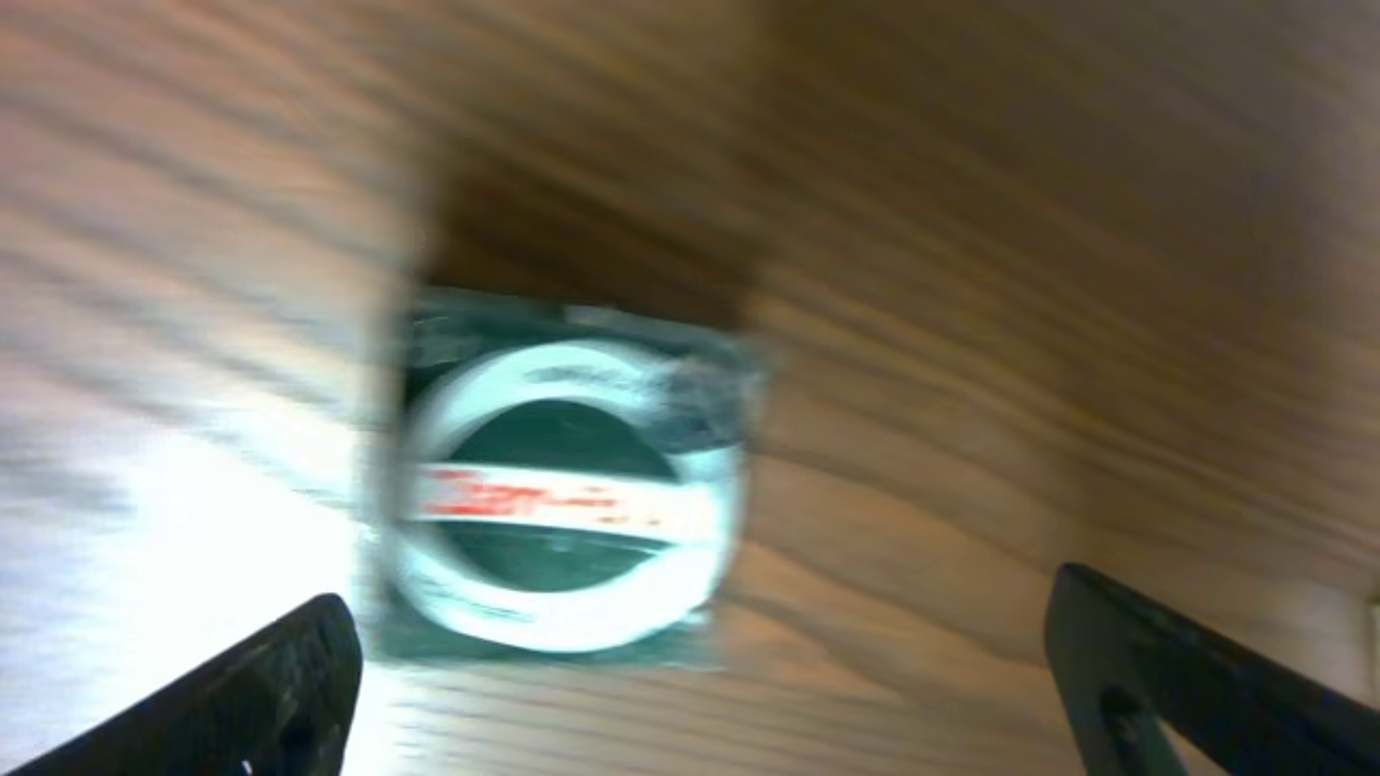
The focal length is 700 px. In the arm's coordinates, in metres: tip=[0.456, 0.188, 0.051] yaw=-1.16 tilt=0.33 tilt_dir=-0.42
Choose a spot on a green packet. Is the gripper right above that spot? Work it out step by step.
Green packet: pixel (563, 473)
Going straight down, the gripper lands at: (643, 552)
Error right in the image ≈ -0.013 m
Error up in the image ≈ 0.015 m
Image right, in the arm's axes = (cos(yaw), sin(yaw)) = (cos(-1.16), sin(-1.16)) = (0.399, -0.917)
Image up, in the arm's axes = (-sin(yaw), cos(yaw)) = (0.917, 0.399)
Move = error right × image right + error up × image up = -0.013 × (0.399, -0.917) + 0.015 × (0.917, 0.399) = (0.009, 0.018) m
Target = tip + move = (0.456, 0.188) + (0.009, 0.018) = (0.465, 0.206) m
Length of the move = √(0.009² + 0.018²) = 0.02012 m
Lined up (within 0.02 m)? 0.02012 ≥ 0.02, so no
